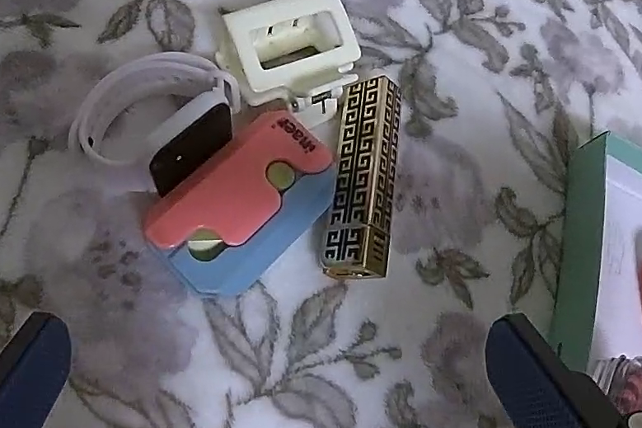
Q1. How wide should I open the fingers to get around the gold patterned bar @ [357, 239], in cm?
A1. roughly 2.2 cm

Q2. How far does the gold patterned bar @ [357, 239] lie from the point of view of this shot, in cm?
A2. roughly 17.7 cm

